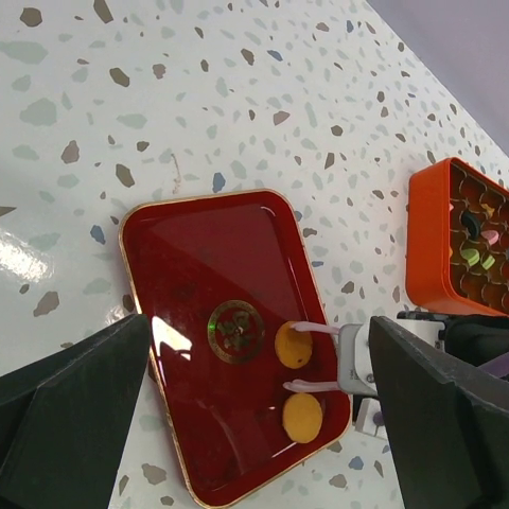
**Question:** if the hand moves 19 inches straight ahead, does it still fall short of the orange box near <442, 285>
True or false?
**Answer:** false

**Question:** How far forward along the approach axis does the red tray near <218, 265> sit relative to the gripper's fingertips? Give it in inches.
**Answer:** Looks like 6.3 inches.

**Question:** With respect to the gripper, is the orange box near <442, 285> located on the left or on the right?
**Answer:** Pretty sure it's right.

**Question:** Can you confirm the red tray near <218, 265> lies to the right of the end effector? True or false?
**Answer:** false

